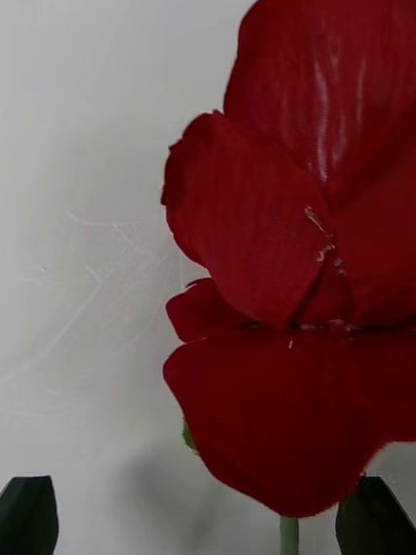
Prompt: Estimate how far from the lens the surface at (x=321, y=321) is. (Unit: mm) Leave out the unit.
Response: 80

Prompt: Please report the distance between the lens and the surface at (x=19, y=167). (Unit: mm) Leave out the unit.
Response: 145

Prompt: I need the actual distance from the surface at (x=42, y=352) to the surface at (x=78, y=424), not the on-screen one. (Unit: mm) Leave out the unit.
Response: 28

Prompt: Measure how far the surface at (x=321, y=321) and the surface at (x=105, y=3) are from each other. (Unit: mm) Leave out the unit.
Response: 139

Prompt: How far is the surface at (x=105, y=3) from where the picture was taken? (Unit: mm) Leave out the unit.
Response: 145

Prompt: What depth does the camera see the surface at (x=137, y=526) at? (Unit: mm) Leave out the unit.
Response: 132

